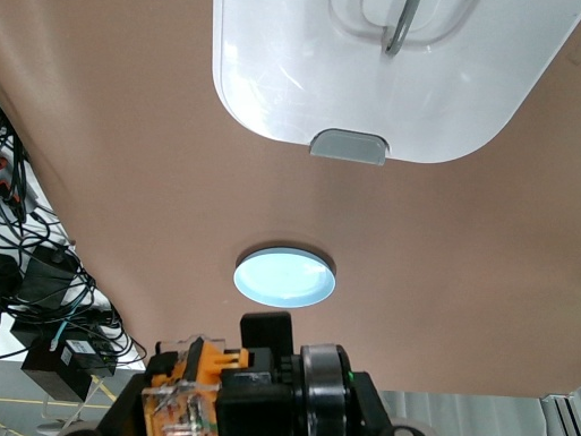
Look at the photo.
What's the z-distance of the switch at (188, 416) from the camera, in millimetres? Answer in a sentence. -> In this image, the depth of the switch at (188, 416) is roughly 131 millimetres.
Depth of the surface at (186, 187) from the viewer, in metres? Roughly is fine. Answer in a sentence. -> The surface at (186, 187) sits 0.64 metres from the camera.
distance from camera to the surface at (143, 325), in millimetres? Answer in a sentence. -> The surface at (143, 325) has a depth from the camera of 990 millimetres.
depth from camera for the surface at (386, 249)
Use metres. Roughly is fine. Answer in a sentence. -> Seen from the camera, the surface at (386, 249) lies at a depth of 0.73 metres.
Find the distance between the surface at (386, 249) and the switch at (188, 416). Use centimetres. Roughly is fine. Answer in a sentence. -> The distance from the surface at (386, 249) to the switch at (188, 416) is 63 centimetres.
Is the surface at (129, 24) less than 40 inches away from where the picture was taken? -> yes
